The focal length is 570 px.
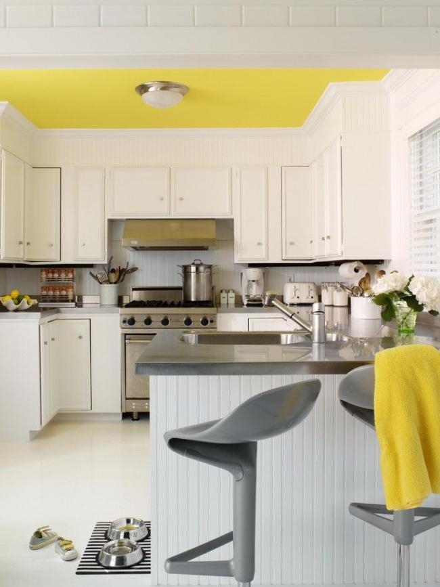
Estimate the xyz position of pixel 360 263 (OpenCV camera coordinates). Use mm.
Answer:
(1074, -233, 4359)

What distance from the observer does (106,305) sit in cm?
522

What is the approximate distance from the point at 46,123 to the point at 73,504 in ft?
10.5

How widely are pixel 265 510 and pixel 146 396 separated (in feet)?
9.08

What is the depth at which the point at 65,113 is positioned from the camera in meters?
4.50

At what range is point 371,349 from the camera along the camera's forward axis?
2188 mm

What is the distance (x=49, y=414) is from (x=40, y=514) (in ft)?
5.31

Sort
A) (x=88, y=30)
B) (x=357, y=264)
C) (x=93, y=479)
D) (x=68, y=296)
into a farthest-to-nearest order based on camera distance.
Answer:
(x=68, y=296), (x=357, y=264), (x=93, y=479), (x=88, y=30)

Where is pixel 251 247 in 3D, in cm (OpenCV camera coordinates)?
(28, -41, 512)

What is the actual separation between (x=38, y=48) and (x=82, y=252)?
3020 millimetres

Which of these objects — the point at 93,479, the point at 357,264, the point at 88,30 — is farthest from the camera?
the point at 357,264

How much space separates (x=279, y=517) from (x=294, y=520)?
0.06m

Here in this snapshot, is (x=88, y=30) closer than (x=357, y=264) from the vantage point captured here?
Yes

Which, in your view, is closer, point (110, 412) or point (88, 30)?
point (88, 30)

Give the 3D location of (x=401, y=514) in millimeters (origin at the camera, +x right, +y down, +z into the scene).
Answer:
(535, 652, 1685)

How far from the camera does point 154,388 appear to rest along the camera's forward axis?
2.12 metres

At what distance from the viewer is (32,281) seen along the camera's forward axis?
542cm

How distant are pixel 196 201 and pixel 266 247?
0.75m

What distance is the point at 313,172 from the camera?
4.93 metres

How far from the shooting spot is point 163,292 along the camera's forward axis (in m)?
5.40

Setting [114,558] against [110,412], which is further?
[110,412]

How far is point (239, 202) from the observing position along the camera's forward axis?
511 centimetres

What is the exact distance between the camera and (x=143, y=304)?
16.2 ft
